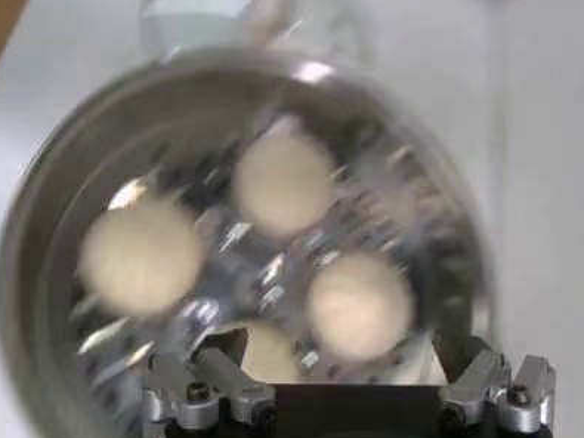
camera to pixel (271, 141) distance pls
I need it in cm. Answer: Looks like 35.2 cm.
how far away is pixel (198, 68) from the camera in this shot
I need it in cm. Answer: Its depth is about 32.0 cm.
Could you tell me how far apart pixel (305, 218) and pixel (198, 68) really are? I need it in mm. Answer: Close to 123 mm.
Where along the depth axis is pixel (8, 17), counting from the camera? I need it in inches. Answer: Close to 51.4 in.
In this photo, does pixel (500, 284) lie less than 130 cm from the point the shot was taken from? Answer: yes
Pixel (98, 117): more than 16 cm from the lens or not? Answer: yes
